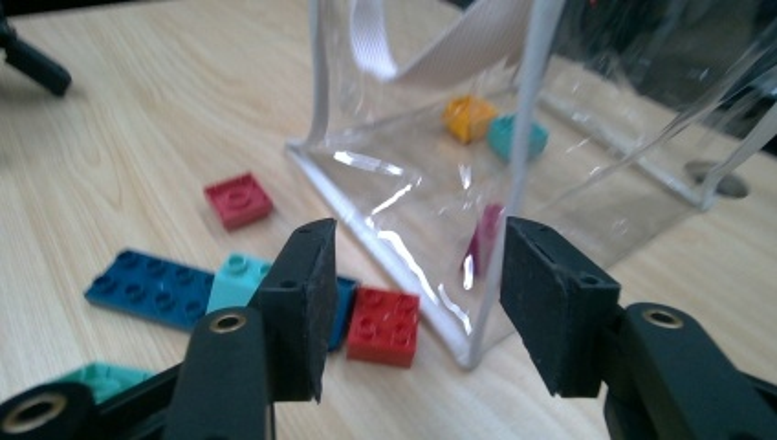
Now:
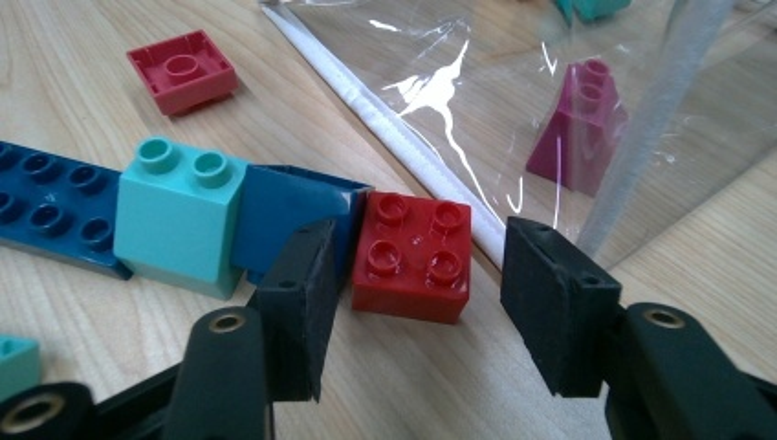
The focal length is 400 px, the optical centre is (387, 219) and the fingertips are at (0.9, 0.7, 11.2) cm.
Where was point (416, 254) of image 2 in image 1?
[386, 325]
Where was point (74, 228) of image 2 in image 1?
[177, 306]
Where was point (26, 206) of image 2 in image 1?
[148, 292]
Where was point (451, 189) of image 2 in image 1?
[409, 283]
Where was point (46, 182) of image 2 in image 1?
[157, 277]
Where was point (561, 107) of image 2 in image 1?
[476, 233]
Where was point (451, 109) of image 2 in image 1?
[413, 227]
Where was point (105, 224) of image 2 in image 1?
[198, 304]
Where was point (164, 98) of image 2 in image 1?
[227, 220]
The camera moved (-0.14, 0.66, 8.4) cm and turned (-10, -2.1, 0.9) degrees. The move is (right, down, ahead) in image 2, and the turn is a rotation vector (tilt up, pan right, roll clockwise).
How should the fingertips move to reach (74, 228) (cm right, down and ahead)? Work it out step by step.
Match in image 1: (177, 306)
Lens distortion: small
With the camera's turn undone = (177, 306) rotated by (10, 2.1, -0.9) degrees = (201, 237)
Shift in x = 201 − 74 = 127 px
Pixels from centre = 201 − 387 = -186 px
Depth = (focal length × move right − pixels from centre × move ahead) / shift = (400 × (-0.14) − (-186) × 8.4) / 127 = (-56 − (-1562.4)) / 127 = 1506.4 / 127 = 11.9 cm
Right of the camera ≈ -9.5 cm
Down from the camera ≈ 0.3 cm
From the fingertips = (right, down, depth) − fingertips = (-9.5, 0.3, 11.9) − (0.9, 0.7, 11.2) = (-10.4, -0.4, 0.7) cm
Is that point where the fingertips would close? no
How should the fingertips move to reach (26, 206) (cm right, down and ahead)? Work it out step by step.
Match in image 1: (148, 292)
Lens distortion: small
With the camera's turn undone = (148, 292) rotated by (10, 2.1, -0.9) degrees = (172, 224)
Shift in x = 172 − 26 = 146 px
Pixels from centre = 172 − 387 = -215 px
Depth = (focal length × move right − pixels from centre × move ahead) / shift = (400 × (-0.14) − (-215) × 8.4) / 146 = (-56 − (-1806)) / 146 = 1750 / 146 = 12.0 cm
Right of the camera ≈ -11.0 cm
Down from the camera ≈ -0.4 cm
From the fingertips = (right, down, depth) − fingertips = (-11.0, -0.4, 12.0) − (0.9, 0.7, 11.2) = (-11.9, -1.1, 0.8) cm
Is that point where the fingertips would close? no
